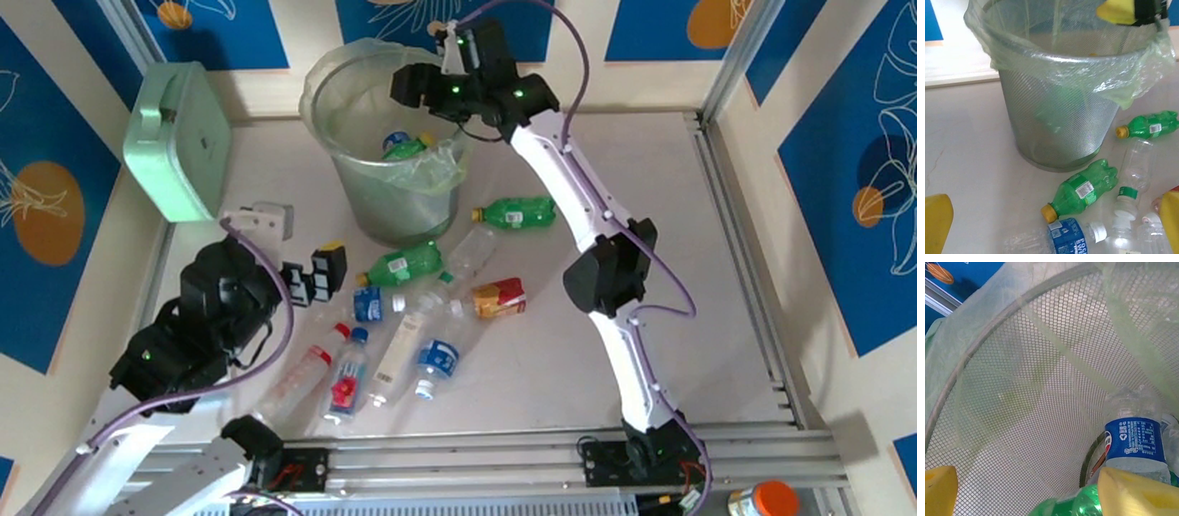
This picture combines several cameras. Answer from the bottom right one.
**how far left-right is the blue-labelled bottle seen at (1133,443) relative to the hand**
102 millimetres right

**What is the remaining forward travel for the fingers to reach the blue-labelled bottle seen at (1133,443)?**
102 millimetres

